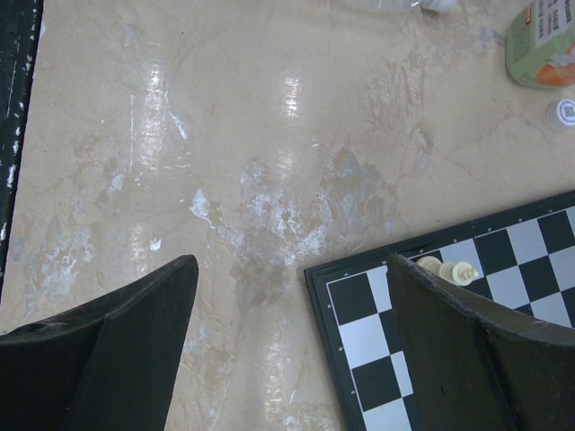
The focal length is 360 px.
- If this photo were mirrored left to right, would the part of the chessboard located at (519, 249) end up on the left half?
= yes
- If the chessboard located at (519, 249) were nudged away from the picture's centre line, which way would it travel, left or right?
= right
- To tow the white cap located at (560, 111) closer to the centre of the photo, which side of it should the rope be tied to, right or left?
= left
